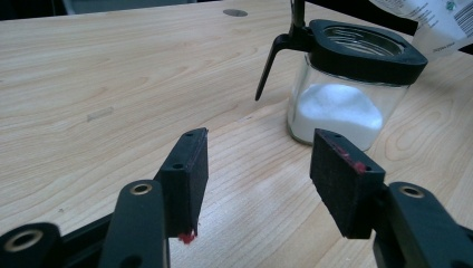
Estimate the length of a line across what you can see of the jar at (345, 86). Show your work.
True span ≈ 7.4 cm
Endpoints: (296, 73), (399, 101)
Span in pixels = √((399 - 296)² + (101 - 73)²) = 107 px
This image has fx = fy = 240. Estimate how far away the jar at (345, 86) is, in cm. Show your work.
Depth = focal length · true span / span in pixels = 240 · 7.4 / 107 = 16.6 cm
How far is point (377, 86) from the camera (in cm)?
15.9
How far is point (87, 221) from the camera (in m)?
0.138
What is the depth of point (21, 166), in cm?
16.0
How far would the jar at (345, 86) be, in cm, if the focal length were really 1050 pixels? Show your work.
Depth = focal length · true span / span in pixels = 1050 · 7.4 / 107 = 72.6 cm
